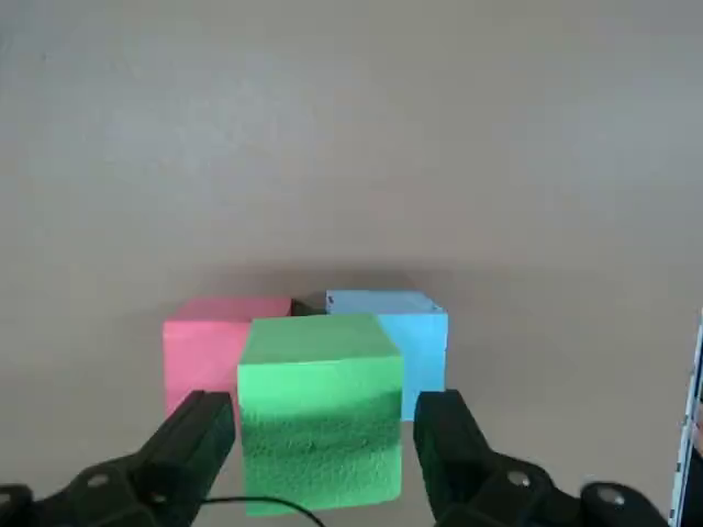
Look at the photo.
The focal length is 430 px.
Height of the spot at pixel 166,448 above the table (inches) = 6.5
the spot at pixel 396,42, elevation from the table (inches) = 0.0
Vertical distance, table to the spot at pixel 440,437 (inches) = 6.6
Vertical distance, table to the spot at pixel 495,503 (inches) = 7.6
